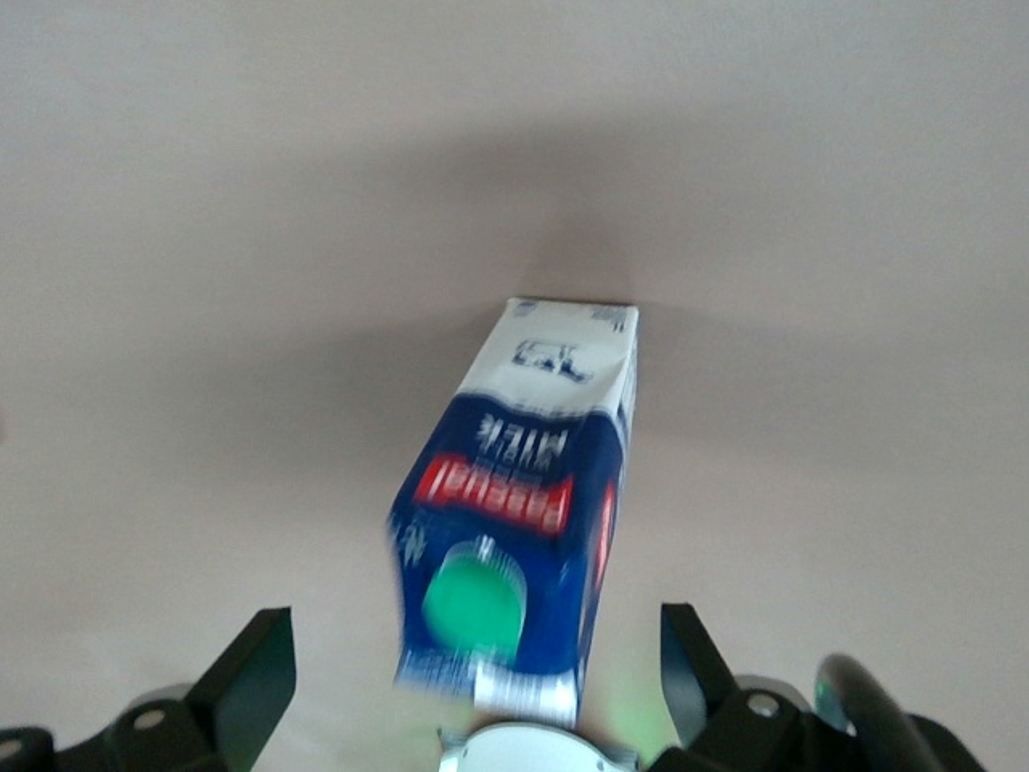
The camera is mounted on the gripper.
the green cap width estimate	3.1 centimetres
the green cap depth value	19.4 centimetres
